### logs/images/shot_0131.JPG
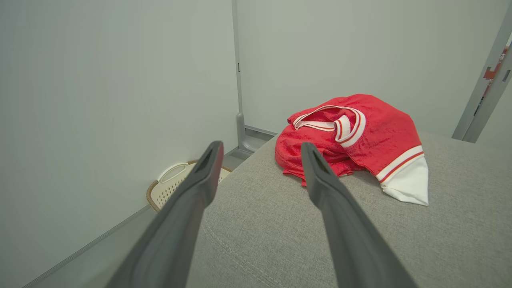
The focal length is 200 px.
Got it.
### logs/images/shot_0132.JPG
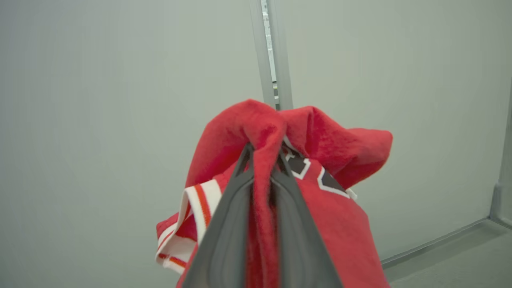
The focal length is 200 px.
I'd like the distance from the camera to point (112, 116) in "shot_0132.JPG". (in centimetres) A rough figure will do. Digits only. 46
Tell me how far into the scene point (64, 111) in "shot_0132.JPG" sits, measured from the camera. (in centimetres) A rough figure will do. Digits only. 44
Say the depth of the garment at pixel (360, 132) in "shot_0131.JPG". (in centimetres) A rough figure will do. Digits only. 30
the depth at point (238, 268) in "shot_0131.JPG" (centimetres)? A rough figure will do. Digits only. 22
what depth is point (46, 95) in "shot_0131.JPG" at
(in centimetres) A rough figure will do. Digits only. 36
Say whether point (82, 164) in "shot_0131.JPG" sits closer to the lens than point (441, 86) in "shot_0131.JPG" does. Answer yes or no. Yes.
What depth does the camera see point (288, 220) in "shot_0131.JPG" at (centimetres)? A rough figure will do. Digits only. 26
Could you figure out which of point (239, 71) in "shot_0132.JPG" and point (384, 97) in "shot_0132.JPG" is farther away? point (384, 97) in "shot_0132.JPG"
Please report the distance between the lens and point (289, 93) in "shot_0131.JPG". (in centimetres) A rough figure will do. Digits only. 93
